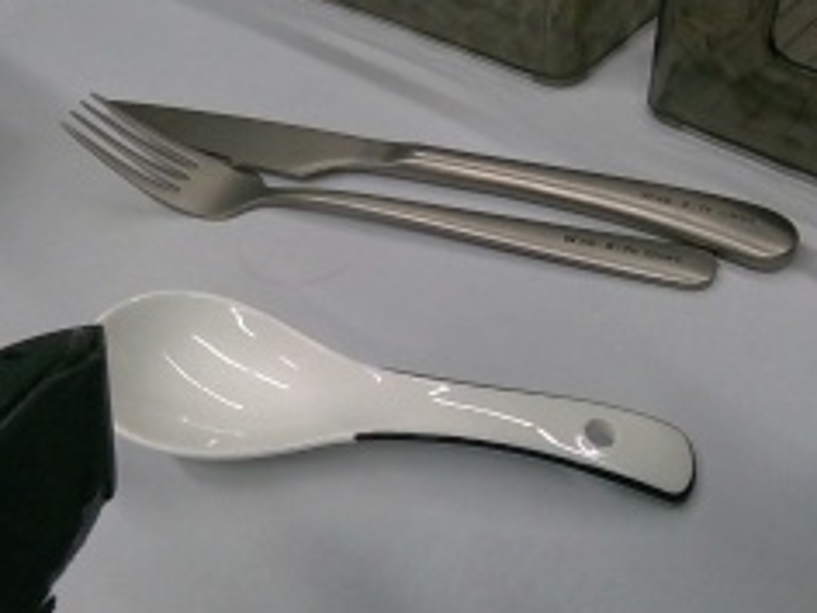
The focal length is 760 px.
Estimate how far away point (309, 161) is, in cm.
23.4
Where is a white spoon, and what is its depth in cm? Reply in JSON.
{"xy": [230, 389], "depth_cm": 17.6}
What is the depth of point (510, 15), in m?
0.240
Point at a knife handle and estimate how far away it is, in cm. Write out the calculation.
Position in the image: (711, 219)
Opposite edges: (402, 146), (795, 246)
Size in the image = √((795 − 402)² + (246 − 146)²) = 406 px
Actual size ≈ 11.0 cm
Depth = focal length × actual size ÷ size in the image = 760 × 11.0 ÷ 406 = 20.6 cm
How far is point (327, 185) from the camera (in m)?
0.232
